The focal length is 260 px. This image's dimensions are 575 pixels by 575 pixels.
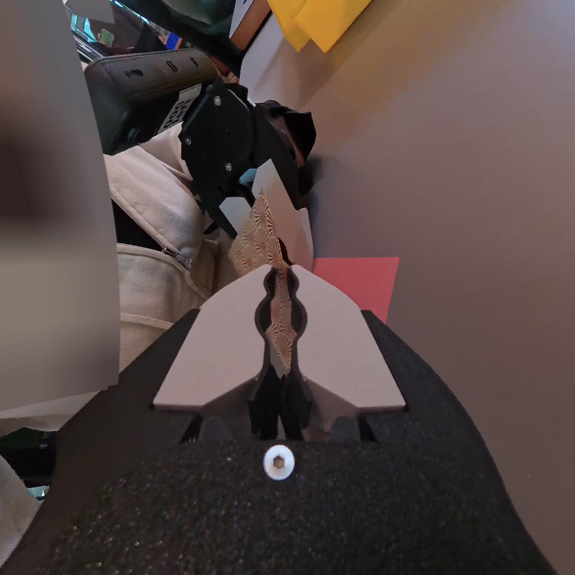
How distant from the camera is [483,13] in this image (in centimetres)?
16.8

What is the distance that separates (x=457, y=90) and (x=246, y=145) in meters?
0.143

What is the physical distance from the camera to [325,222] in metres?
0.225

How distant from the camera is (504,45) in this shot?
15.2cm

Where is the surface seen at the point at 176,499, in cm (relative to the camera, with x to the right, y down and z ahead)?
(-1.9, 3.7, 4.5)

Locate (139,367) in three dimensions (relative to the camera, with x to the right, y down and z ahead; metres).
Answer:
(-0.042, 0.022, 0.073)

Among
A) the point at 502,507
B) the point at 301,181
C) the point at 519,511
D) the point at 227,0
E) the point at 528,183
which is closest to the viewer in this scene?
the point at 502,507

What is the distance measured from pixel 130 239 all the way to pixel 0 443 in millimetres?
409

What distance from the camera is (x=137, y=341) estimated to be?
236 millimetres

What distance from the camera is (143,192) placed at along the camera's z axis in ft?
0.854

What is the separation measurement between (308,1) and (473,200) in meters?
0.270

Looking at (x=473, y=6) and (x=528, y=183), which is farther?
(x=473, y=6)

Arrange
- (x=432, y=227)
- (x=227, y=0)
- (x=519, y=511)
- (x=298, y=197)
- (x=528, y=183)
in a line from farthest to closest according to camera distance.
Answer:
(x=227, y=0)
(x=298, y=197)
(x=432, y=227)
(x=528, y=183)
(x=519, y=511)

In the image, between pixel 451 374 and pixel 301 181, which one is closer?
pixel 451 374

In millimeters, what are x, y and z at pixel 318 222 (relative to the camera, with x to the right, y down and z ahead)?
(27, -59, 233)

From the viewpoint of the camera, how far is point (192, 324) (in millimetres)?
88

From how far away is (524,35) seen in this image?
5.74 inches

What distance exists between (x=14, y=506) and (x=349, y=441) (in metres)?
0.336

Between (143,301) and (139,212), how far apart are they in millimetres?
90

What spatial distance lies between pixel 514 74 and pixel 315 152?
157 millimetres

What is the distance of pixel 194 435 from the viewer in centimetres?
6.1

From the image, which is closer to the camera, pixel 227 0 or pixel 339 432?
pixel 339 432

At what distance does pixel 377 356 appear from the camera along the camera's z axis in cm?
7.9
